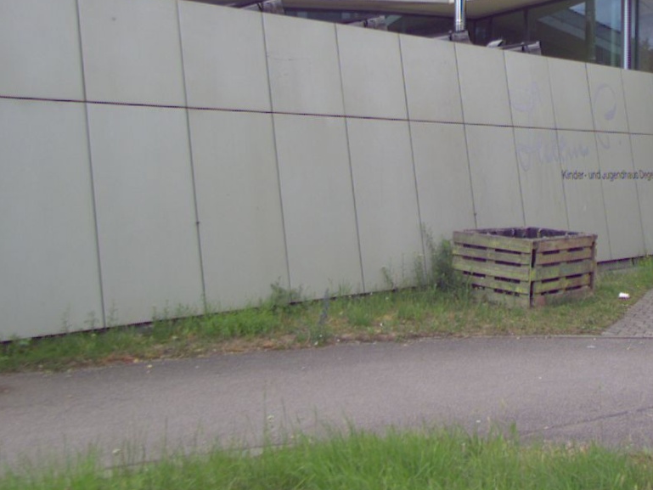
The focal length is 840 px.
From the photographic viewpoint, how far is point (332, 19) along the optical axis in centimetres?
990

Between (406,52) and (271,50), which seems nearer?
(271,50)

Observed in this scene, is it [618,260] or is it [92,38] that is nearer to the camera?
[92,38]

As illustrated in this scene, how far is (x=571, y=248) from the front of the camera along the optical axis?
33.0 ft

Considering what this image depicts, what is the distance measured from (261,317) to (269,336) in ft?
1.12

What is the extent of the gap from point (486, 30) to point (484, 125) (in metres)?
6.73

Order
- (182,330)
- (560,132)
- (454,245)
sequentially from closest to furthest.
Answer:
(182,330) < (454,245) < (560,132)

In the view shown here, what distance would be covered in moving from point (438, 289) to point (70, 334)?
4205 millimetres

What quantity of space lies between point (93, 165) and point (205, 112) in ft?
4.21

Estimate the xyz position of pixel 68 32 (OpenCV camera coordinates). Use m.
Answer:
(-2.32, -1.87, 8.08)

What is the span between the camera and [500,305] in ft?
30.6

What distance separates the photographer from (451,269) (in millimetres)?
10250

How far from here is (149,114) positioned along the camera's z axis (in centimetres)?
844

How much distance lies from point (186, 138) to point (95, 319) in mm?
1898

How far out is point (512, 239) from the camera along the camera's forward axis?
31.9 ft

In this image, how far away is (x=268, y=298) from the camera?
8.93 m

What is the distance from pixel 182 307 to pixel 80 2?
2.90 metres

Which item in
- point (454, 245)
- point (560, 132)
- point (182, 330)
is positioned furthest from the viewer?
point (560, 132)

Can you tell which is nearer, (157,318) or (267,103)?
(157,318)

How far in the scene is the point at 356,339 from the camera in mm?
8087

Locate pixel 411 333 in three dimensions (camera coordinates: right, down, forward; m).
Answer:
(0.84, 0.83, 8.26)

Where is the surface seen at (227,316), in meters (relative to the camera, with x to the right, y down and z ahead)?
(-0.91, 0.65, 8.35)

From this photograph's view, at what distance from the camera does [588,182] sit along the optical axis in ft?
41.2
